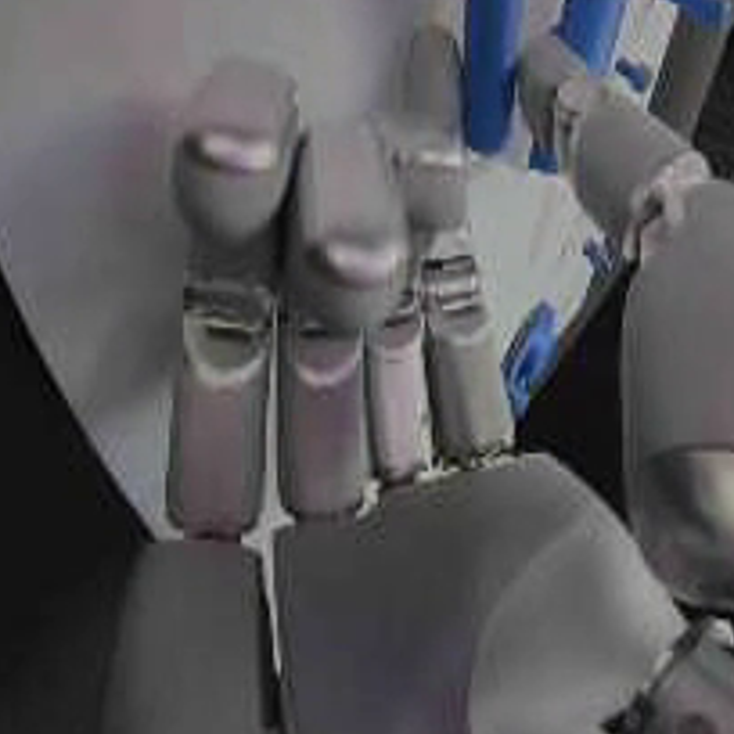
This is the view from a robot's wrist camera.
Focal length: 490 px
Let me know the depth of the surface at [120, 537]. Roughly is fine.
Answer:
15 centimeters
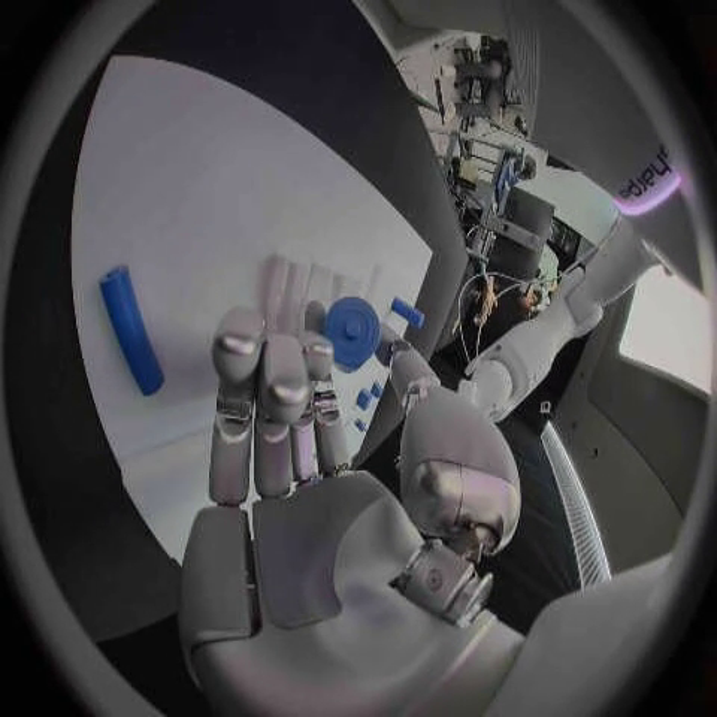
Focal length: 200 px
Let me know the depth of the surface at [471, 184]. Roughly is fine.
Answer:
97 centimeters
